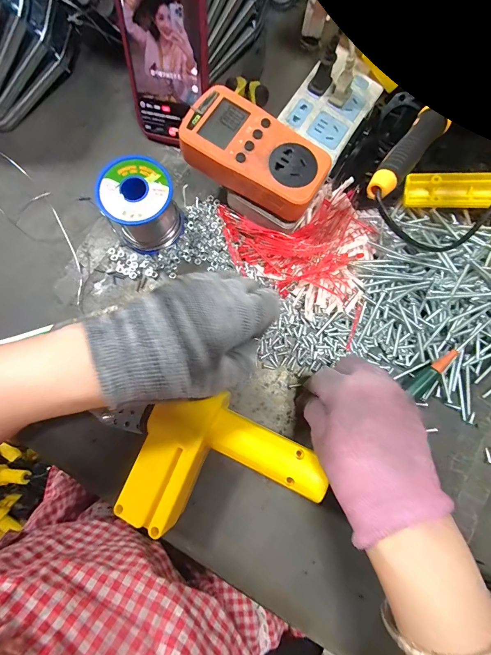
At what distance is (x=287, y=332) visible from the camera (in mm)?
305

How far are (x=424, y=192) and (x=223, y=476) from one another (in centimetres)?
33.7

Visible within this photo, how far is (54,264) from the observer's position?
1.058ft

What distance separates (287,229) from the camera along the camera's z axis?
0.301 m

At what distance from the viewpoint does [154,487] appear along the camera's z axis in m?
0.232

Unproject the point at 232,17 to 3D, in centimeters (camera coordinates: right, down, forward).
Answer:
(-1.4, -32.9, 32.6)

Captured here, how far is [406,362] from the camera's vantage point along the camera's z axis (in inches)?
11.77

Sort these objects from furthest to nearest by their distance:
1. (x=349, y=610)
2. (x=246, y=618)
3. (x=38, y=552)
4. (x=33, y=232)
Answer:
(x=33, y=232), (x=246, y=618), (x=349, y=610), (x=38, y=552)

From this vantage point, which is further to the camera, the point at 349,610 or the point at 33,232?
the point at 33,232

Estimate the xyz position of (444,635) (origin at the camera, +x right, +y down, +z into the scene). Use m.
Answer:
(0.106, 0.164, 0.163)

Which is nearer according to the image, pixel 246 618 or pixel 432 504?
pixel 432 504

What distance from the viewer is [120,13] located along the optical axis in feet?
0.898

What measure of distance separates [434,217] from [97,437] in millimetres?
396

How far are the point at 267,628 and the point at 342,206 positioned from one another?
426 mm

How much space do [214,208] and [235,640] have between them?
37.9 cm

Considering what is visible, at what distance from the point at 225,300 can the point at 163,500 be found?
0.520ft

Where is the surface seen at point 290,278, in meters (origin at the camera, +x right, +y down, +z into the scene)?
(0.043, -0.048, 0.300)

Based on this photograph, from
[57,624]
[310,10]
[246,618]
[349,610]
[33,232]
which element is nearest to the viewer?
[57,624]

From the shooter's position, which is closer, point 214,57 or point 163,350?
point 163,350

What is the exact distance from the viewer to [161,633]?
18.3cm

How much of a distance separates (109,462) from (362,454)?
24.1cm

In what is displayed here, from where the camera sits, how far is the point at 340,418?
200 millimetres

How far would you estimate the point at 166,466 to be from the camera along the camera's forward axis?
0.234 metres
